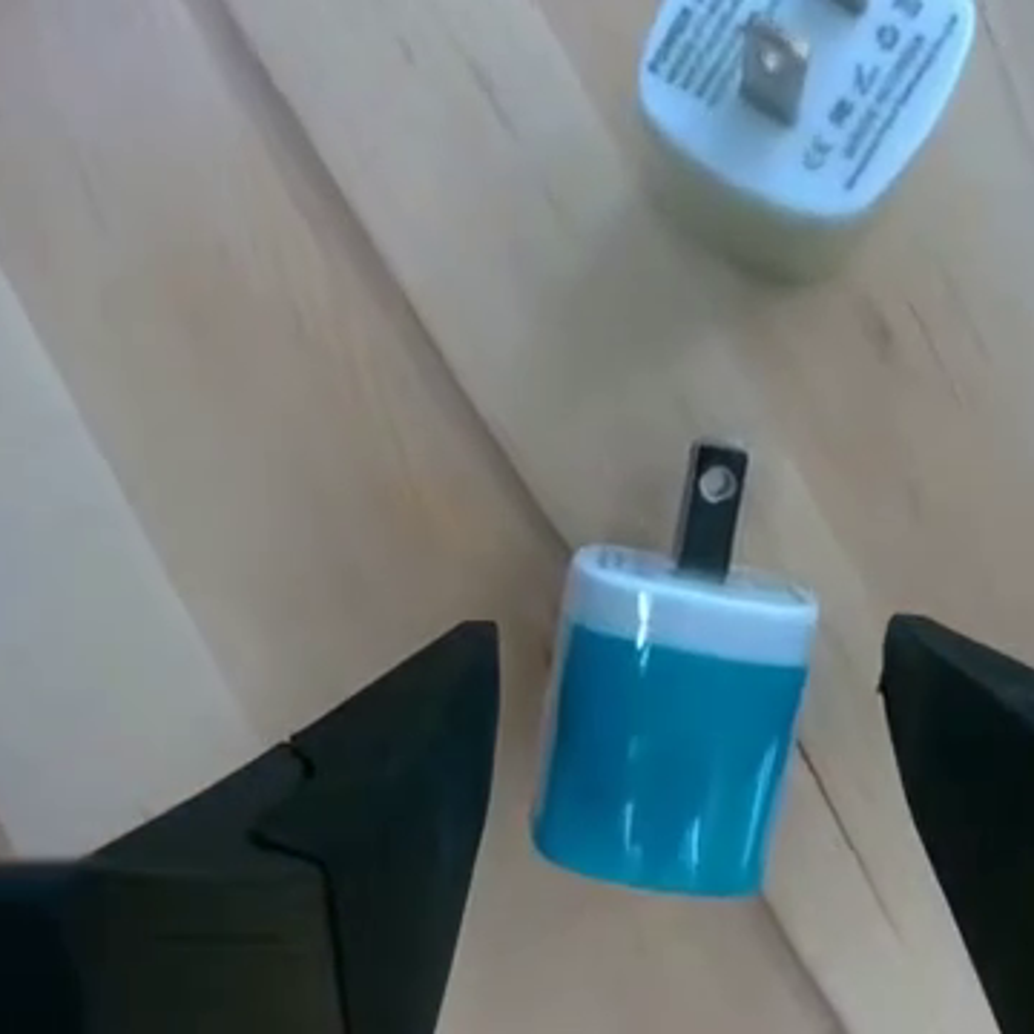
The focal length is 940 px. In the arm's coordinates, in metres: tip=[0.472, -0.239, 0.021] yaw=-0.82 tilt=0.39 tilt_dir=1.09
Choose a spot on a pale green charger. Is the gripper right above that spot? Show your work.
Pale green charger: at (814, 116)
Going straight down, the gripper lands at: (712, 667)
Error right in the picture ≈ 0.011 m
Error up in the picture ≈ 0.058 m
Picture right, in the arm's axes = (cos(yaw), sin(yaw)) = (cos(-0.82), sin(-0.82)) = (0.682, -0.731)
Picture up, in the arm's axes = (-sin(yaw), cos(yaw)) = (0.731, 0.682)
Move = error right · picture right + error up · picture up = 0.011 · (0.682, -0.731) + 0.058 · (0.731, 0.682) = (0.050, 0.032) m
New position = tip + move = (0.472, -0.239) + (0.050, 0.032) = (0.522, -0.207) m
Distance to move = √(0.050² + 0.032²) = 0.059 m
Lined up (within 0.02 m)? 0.059 ≥ 0.02, so no
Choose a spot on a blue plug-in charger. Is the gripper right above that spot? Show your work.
Blue plug-in charger: at (670, 716)
Going straight down, the gripper lands at: (712, 667)
Error right in the picture ≈ -0.004 m
Error up in the picture ≈ -0.004 m
Picture right, in the arm's axes = (cos(yaw), sin(yaw)) = (cos(-0.82), sin(-0.82)) = (0.682, -0.731)
Picture up, in the arm's axes = (-sin(yaw), cos(yaw)) = (0.731, 0.682)
Move = error right · picture right + error up · picture up = -0.004 · (0.682, -0.731) + (-0.004) · (0.731, 0.682) = (-0.006, 0.000) m
New position = tip + move = (0.472, -0.239) + (-0.006, 0.000) = (0.466, -0.239) m
Distance to move = √((-0.006)² + 0.000²) = 0.006 m
Lined up (within 0.02 m)? 0.006 < 0.02, so yes
